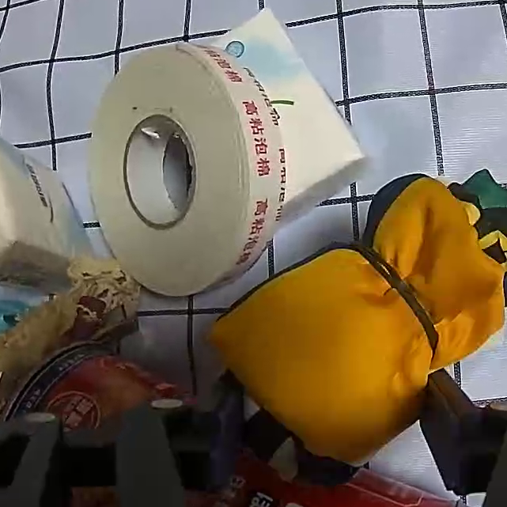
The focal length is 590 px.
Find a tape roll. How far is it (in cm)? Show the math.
Pixel: (194, 205)
Endpoints: (162, 46), (210, 287)
Size in pixels = sqrt((210 - 162)^2 + (287 - 46)^2) = 246 px
Actual size ≈ 8.7 cm
Depth = focal length * actual size / size in pixels = 590 * 8.7 / 246 = 20.9 cm
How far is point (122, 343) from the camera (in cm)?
21.4
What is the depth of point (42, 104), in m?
0.248
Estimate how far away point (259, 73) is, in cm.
21.1
